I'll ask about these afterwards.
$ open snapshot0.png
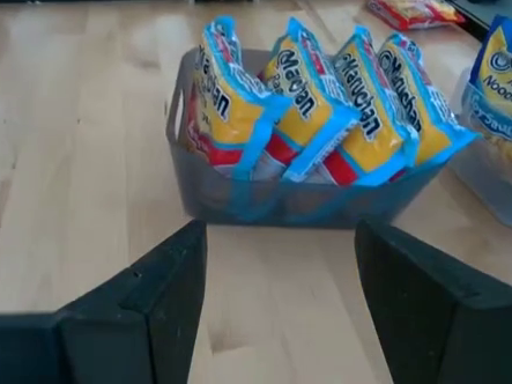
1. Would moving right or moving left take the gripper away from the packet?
left
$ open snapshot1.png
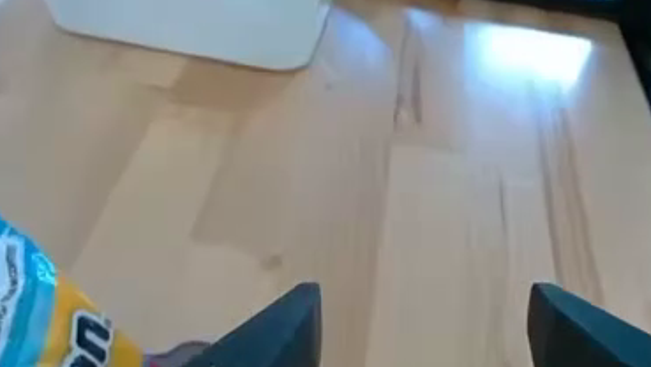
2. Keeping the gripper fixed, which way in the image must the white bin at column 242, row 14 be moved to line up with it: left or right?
right
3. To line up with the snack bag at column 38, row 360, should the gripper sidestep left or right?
left
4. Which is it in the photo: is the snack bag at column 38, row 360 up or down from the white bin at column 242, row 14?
down
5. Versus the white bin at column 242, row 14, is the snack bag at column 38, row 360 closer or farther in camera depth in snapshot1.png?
closer
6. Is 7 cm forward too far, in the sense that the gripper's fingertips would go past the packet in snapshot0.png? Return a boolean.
false
